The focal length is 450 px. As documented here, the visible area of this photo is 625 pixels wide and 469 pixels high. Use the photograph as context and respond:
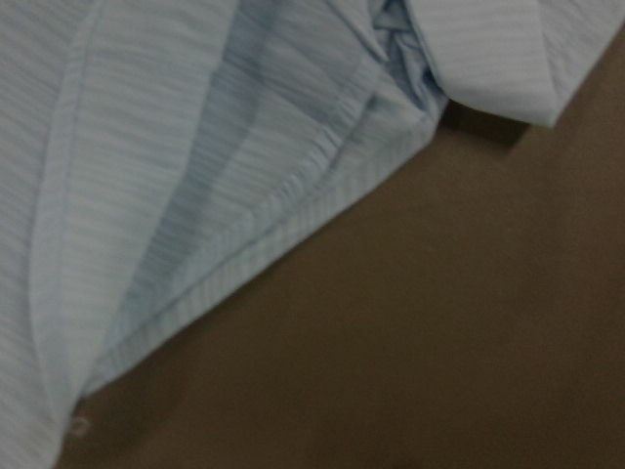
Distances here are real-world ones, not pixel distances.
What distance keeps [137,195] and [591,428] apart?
194 millimetres

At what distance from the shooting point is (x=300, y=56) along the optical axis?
6.26 inches

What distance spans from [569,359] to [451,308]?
0.168 feet

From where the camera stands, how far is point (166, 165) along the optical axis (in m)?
0.161

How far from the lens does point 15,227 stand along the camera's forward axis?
15.7 centimetres

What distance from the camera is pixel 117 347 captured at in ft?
0.524

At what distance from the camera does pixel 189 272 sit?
0.162m

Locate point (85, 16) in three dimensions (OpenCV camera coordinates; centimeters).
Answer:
(-8.0, -7.6, 15.7)

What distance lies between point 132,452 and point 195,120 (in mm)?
122

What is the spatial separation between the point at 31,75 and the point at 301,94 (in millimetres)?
94

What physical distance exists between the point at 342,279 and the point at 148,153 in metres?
0.083

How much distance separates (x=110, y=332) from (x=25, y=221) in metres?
0.049

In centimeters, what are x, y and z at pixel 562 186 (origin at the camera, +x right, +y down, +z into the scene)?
(9.6, -1.8, 17.4)

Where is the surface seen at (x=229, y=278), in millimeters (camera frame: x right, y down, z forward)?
(-30, 17, 163)

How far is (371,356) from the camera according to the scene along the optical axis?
17.0 centimetres

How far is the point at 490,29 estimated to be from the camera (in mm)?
163

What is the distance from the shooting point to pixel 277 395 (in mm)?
167

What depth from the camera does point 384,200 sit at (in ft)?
0.557
